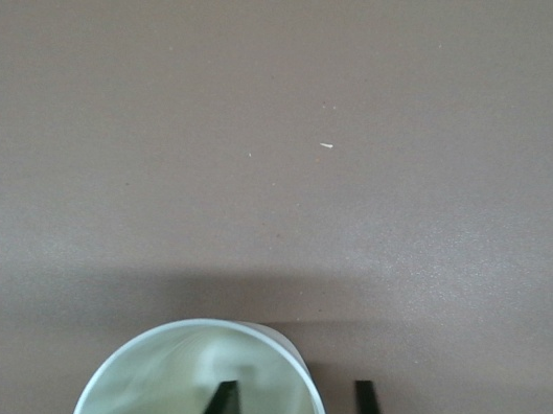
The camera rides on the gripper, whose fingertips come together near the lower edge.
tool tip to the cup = 5 cm
